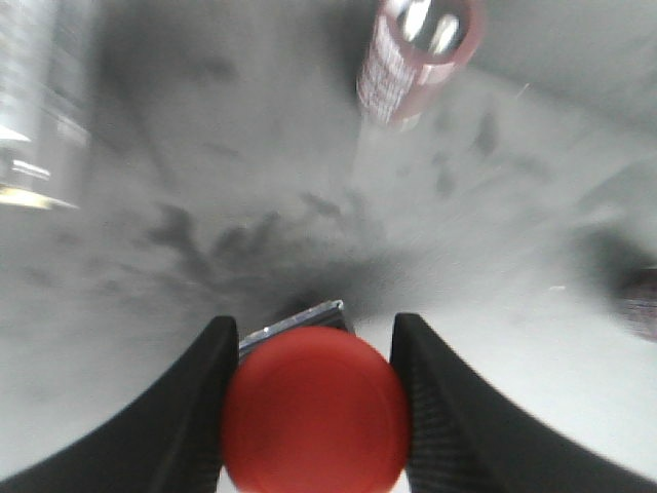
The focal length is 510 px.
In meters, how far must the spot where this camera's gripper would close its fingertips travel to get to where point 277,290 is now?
0.07

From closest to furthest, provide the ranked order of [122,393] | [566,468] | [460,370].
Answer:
1. [566,468]
2. [460,370]
3. [122,393]

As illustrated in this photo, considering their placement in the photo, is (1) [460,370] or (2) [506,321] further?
(2) [506,321]

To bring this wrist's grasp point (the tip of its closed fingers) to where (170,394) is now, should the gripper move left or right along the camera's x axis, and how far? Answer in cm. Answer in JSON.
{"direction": "left", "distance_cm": 2.4}

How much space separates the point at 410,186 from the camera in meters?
0.20

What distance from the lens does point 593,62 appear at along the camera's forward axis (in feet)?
0.67

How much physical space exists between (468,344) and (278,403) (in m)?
0.12

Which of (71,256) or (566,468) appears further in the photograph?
(71,256)

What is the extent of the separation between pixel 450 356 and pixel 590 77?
15.9 cm

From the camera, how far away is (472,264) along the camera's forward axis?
193 millimetres

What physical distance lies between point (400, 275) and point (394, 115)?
6.0cm

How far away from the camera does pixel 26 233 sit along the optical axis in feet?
0.61

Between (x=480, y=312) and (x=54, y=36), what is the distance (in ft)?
0.57

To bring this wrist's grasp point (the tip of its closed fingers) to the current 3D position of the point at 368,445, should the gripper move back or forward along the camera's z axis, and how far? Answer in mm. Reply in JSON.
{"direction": "back", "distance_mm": 28}

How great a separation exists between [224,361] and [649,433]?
17.4cm

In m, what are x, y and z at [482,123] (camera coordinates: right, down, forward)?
(0.065, -0.039, 0.200)

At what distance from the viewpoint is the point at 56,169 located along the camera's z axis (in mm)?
177

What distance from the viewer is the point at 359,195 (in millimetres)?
194

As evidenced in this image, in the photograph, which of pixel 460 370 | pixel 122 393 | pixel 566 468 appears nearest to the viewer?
pixel 566 468

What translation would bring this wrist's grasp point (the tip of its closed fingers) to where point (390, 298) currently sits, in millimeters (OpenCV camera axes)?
(27, -2, 69)

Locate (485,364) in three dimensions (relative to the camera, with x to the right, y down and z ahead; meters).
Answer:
(0.062, 0.052, 0.188)

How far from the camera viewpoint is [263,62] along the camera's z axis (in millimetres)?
199

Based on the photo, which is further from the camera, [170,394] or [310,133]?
[310,133]

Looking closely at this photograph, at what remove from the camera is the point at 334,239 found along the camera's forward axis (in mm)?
192

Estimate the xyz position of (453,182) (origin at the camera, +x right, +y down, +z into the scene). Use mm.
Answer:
(52, -16, 196)

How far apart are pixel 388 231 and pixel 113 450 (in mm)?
140

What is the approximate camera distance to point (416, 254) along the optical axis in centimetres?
19.2
